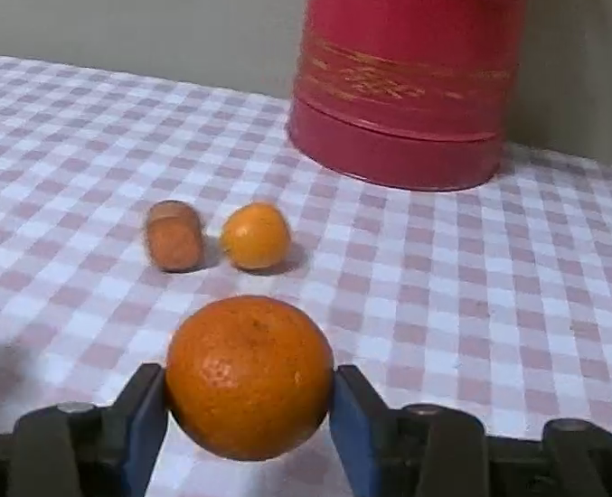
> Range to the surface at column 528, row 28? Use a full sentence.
The surface at column 528, row 28 sits 49.7 centimeters from the camera.
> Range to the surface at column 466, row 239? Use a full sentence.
The surface at column 466, row 239 sits 37.5 centimeters from the camera.
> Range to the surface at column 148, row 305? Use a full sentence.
The surface at column 148, row 305 sits 28.9 centimeters from the camera.
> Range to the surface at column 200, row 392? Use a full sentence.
The surface at column 200, row 392 sits 13.4 centimeters from the camera.
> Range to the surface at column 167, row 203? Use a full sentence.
The surface at column 167, row 203 sits 31.4 centimeters from the camera.
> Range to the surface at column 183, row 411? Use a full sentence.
The surface at column 183, row 411 sits 13.6 centimeters from the camera.
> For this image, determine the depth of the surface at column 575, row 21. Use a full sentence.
By my estimate, the surface at column 575, row 21 is 48.7 centimeters from the camera.
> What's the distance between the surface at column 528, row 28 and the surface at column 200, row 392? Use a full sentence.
distance from the surface at column 528, row 28 to the surface at column 200, row 392 is roughly 46.2 centimeters
